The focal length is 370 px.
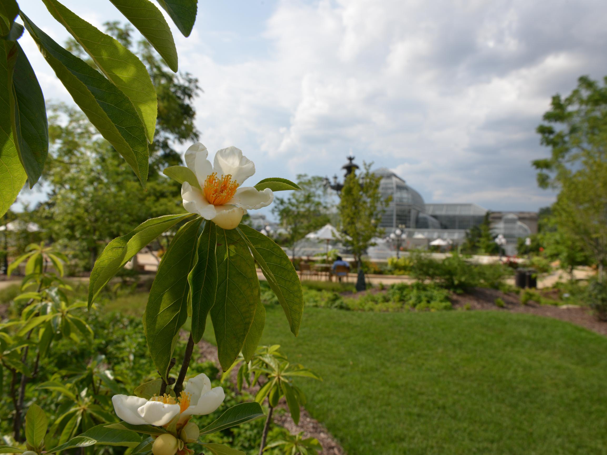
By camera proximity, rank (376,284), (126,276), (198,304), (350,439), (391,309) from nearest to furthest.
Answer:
(198,304)
(350,439)
(391,309)
(126,276)
(376,284)

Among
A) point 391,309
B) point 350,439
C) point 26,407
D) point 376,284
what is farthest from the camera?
point 376,284

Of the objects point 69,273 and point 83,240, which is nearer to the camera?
point 83,240

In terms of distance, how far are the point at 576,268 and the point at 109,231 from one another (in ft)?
66.1

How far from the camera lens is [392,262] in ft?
63.4

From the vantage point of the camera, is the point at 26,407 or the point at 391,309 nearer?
the point at 26,407

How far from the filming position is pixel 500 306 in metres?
10.0

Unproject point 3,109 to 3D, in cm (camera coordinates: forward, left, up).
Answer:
(43, 35, 14)

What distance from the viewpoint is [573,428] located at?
160 inches

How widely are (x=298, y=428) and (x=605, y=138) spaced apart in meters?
26.1

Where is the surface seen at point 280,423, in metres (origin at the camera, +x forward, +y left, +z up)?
(3.81, 0.24, -2.03)

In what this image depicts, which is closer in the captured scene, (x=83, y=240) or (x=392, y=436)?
(x=392, y=436)

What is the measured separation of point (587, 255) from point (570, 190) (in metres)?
3.82

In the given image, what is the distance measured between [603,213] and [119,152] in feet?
49.0

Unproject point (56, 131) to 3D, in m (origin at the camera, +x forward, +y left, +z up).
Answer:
(12.02, 7.92, 3.09)

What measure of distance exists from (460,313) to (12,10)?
9458 millimetres

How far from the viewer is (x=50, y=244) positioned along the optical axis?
18.5 meters

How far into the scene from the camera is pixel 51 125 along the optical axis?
1227 cm

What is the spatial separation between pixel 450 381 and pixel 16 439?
4910 mm

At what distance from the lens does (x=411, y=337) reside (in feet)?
22.8

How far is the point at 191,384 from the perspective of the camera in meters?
0.56

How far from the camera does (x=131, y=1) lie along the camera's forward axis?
481mm

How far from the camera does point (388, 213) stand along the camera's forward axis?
41671 millimetres
